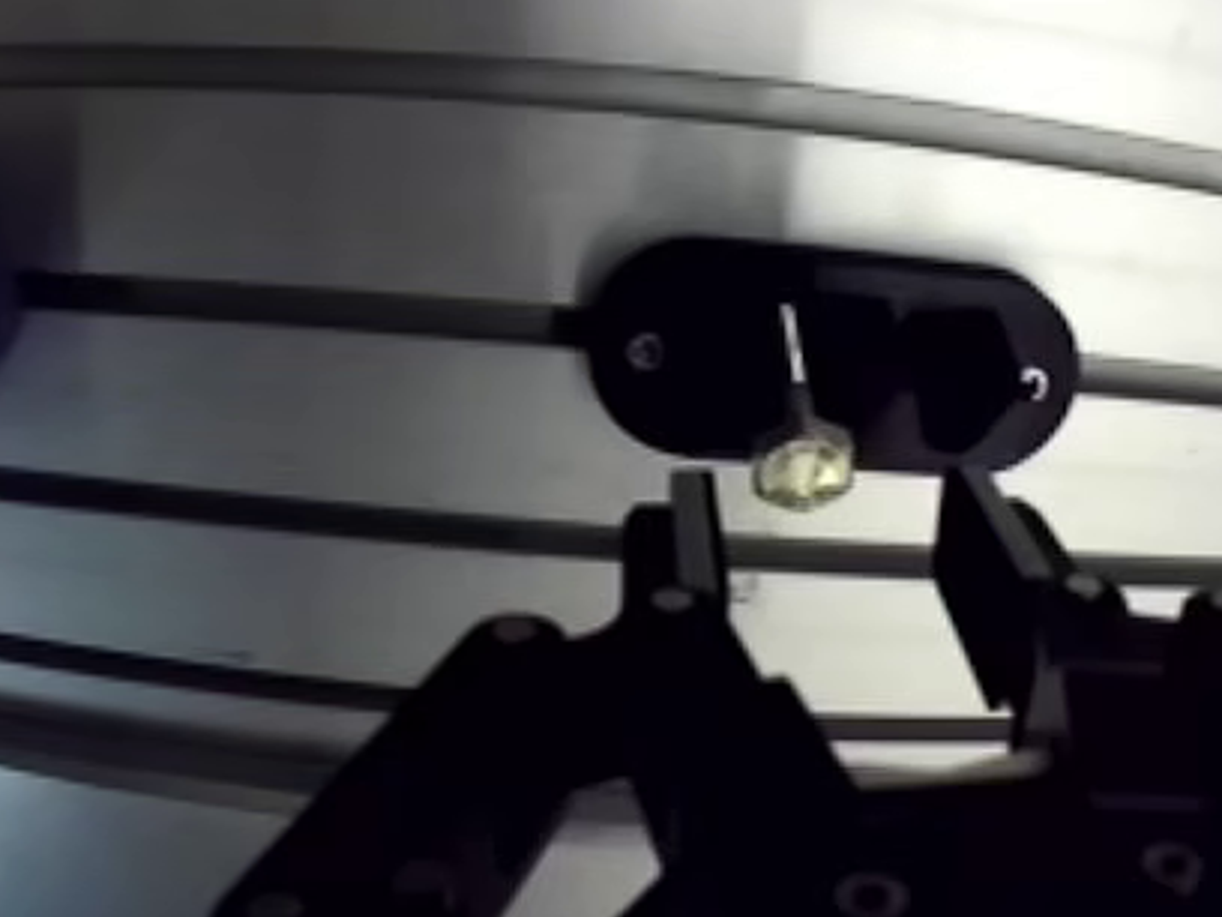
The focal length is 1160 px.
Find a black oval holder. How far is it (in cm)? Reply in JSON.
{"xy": [938, 343], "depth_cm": 22.5}
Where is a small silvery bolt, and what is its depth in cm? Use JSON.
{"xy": [807, 451], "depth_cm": 19.3}
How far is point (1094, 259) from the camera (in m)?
0.234
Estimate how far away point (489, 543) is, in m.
0.260
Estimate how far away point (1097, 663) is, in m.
0.113
